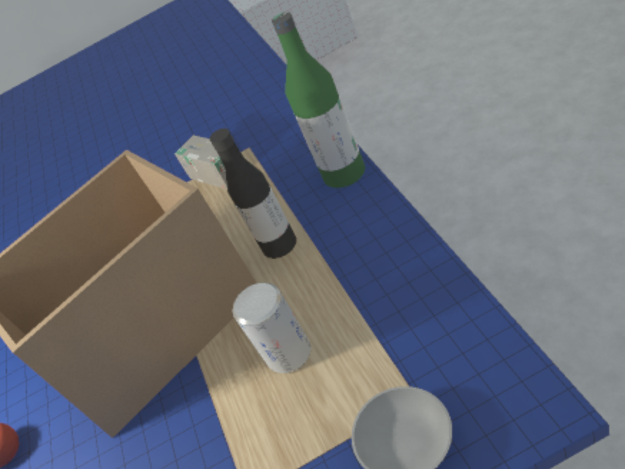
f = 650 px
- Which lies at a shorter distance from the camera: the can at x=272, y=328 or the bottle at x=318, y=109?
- The can
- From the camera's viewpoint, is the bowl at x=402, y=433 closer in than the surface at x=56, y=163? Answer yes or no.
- Yes
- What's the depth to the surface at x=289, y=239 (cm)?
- 102.3 cm
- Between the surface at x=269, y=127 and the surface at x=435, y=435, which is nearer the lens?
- The surface at x=435, y=435
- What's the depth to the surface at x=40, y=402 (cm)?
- 99.2 cm
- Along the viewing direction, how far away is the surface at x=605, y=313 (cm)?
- 153.1 cm
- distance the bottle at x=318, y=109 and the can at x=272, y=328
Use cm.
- 36.2 cm
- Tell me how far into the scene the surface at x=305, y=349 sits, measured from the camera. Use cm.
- 86.6 cm
